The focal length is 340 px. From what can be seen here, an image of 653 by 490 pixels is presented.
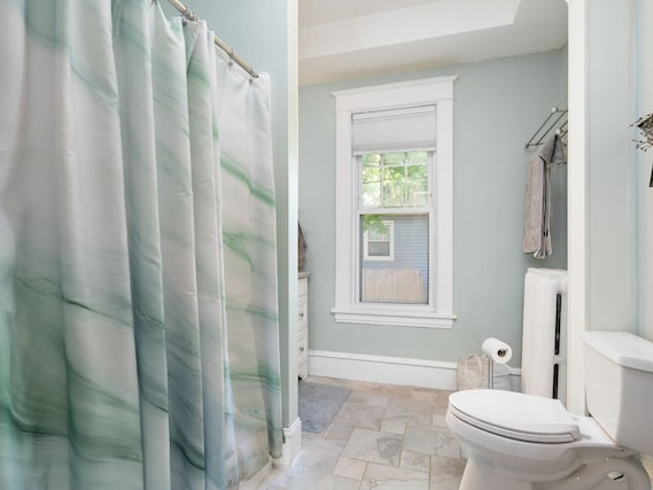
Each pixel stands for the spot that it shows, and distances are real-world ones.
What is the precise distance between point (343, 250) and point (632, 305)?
1818 mm

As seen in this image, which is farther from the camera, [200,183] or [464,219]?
[464,219]

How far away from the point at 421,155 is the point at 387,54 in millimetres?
759

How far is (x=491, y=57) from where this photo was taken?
2412 mm

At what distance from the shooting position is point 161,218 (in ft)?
3.48

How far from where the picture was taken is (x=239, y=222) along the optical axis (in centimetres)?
145

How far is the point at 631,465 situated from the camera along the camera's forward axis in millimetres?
1084

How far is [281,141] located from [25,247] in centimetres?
109

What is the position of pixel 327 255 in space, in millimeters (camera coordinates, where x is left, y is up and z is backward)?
(-14, -84, -2817)

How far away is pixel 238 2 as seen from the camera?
1.72 metres

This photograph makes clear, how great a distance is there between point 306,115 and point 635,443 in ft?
9.04

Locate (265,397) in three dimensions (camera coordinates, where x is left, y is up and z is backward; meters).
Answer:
(0.27, -0.67, -1.53)

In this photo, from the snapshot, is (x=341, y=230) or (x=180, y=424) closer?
(x=180, y=424)

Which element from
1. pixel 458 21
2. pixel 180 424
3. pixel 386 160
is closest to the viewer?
pixel 180 424

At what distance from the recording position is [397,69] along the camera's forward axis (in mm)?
2620

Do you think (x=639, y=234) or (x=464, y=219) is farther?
(x=464, y=219)

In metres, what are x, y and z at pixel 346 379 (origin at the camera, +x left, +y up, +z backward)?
(-0.16, -1.07, -2.73)

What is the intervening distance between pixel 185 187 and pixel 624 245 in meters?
1.62

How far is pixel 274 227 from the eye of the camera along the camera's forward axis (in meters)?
1.53

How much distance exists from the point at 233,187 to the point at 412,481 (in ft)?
4.93

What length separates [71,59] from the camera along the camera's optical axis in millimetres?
806

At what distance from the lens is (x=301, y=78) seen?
9.19 feet

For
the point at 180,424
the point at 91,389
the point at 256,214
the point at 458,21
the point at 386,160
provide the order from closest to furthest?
1. the point at 91,389
2. the point at 180,424
3. the point at 256,214
4. the point at 458,21
5. the point at 386,160
